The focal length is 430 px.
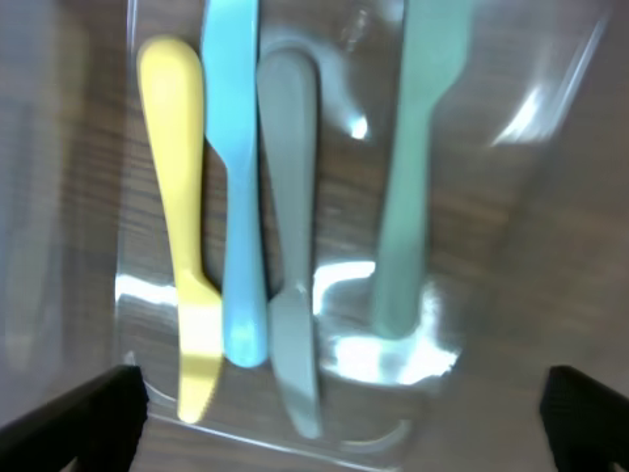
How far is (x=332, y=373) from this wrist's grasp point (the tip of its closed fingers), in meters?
0.12

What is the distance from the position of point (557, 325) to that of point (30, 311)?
249mm

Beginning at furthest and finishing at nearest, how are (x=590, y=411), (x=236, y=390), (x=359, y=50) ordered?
(x=236, y=390) > (x=359, y=50) > (x=590, y=411)

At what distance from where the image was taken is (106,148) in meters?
0.18

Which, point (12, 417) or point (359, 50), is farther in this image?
point (12, 417)

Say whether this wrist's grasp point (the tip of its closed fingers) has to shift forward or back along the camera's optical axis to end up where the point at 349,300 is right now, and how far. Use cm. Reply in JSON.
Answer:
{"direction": "forward", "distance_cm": 9.5}

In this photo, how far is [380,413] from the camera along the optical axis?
214mm

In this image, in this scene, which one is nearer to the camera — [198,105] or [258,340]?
[198,105]

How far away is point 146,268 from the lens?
196 mm

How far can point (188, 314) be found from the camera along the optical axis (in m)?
0.20

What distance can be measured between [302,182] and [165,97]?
5.9 cm

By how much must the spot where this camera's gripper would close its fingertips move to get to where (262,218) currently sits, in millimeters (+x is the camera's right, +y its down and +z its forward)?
(-26, -42, 84)

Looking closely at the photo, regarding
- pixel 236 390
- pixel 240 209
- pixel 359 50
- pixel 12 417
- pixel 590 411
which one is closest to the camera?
pixel 590 411

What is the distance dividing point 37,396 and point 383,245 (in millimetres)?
205

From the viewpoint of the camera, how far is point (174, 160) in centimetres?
16.7

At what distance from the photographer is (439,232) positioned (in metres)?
0.17

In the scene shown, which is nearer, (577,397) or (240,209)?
(577,397)

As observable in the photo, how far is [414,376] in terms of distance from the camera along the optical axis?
202 mm

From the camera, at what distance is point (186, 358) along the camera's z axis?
0.21 metres

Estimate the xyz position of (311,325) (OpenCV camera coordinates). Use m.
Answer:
(-0.001, 0.041, 0.196)

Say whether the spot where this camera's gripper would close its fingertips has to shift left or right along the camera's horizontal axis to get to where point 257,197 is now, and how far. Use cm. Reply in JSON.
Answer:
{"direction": "left", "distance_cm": 2.8}

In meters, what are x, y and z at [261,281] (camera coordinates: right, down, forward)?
(-0.023, 0.020, 0.186)

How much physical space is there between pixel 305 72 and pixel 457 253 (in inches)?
3.70

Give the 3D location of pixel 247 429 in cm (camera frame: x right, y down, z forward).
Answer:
(-3.6, 10.3, 22.8)

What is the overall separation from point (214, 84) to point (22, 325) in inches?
6.30

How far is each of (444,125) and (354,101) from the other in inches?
1.37

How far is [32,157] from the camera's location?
182 millimetres
